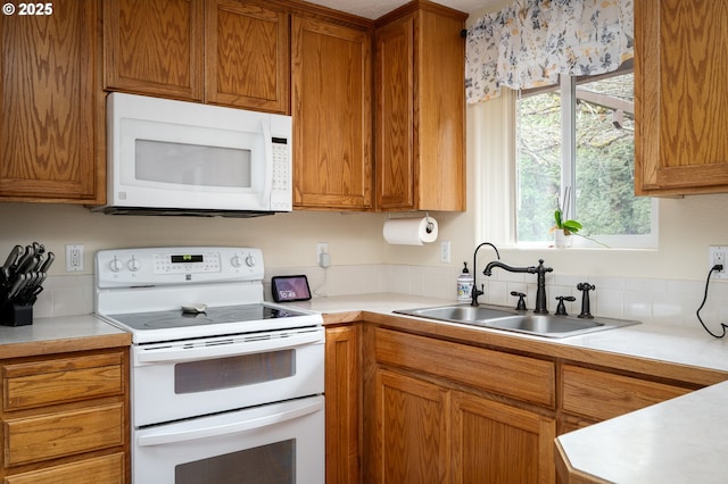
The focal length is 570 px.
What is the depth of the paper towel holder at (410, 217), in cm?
288.9
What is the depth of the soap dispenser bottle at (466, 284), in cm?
276.4
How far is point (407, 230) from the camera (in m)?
2.900
